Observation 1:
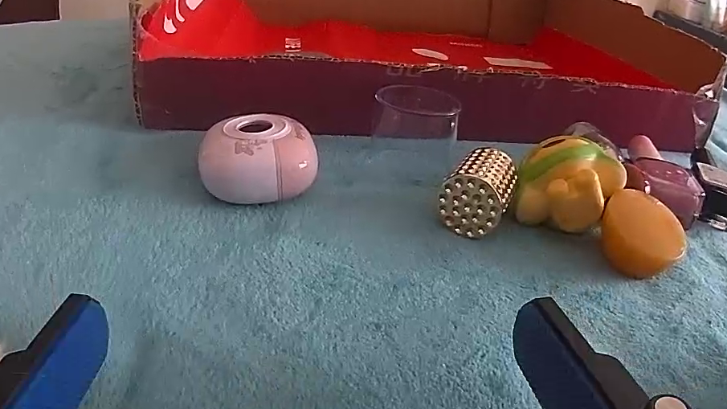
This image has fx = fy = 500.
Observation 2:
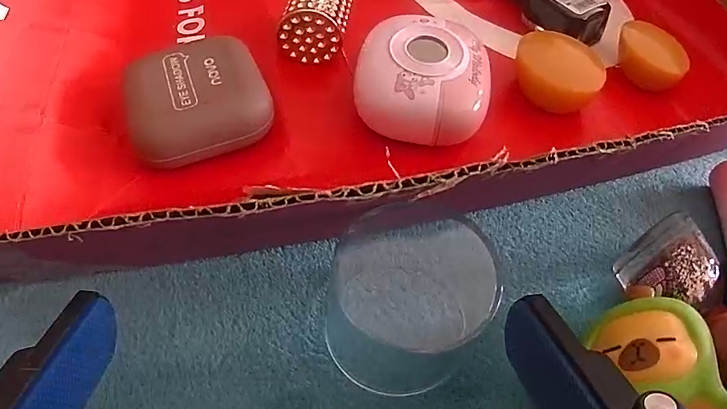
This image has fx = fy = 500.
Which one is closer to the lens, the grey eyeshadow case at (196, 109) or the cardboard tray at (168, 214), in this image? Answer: The cardboard tray
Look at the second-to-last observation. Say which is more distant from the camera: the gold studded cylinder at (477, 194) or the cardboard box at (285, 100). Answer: The cardboard box
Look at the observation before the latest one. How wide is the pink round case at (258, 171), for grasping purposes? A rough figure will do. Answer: 4 cm
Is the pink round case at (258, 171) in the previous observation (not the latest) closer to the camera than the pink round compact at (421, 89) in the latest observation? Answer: Nope
